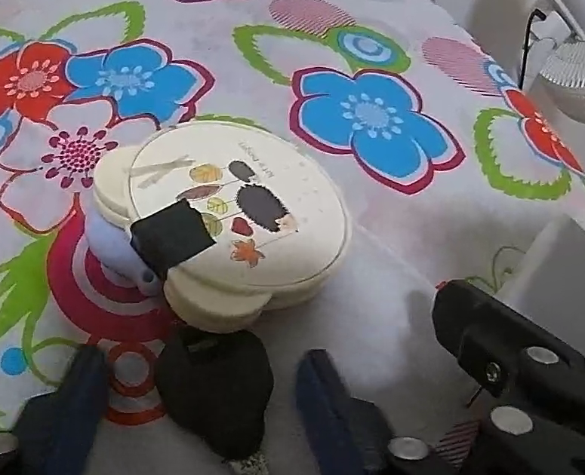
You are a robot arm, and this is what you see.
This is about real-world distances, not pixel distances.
[INFO] range the point at (267, 252) to the point at (306, 176): 4.0 centimeters
[INFO] sensor-to-point at (239, 97) distance: 19.9 centimeters
[INFO] camera proximity the point at (267, 252) vs the point at (306, 176): The point at (267, 252)
[INFO] sensor-to-point at (116, 329) distance: 12.5 centimeters
